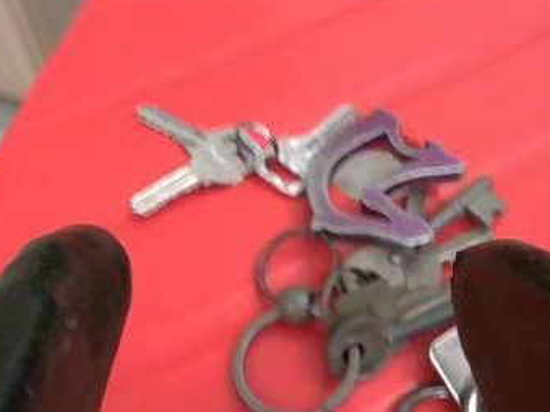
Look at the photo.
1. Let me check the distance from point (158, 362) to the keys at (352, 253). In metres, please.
0.062 metres.
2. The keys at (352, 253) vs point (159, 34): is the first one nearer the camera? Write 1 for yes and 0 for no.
1
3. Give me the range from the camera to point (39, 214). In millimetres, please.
206 millimetres.
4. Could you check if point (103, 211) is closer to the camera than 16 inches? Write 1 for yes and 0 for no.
1
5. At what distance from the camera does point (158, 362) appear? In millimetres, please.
176 millimetres.
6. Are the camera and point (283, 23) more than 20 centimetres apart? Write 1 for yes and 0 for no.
1
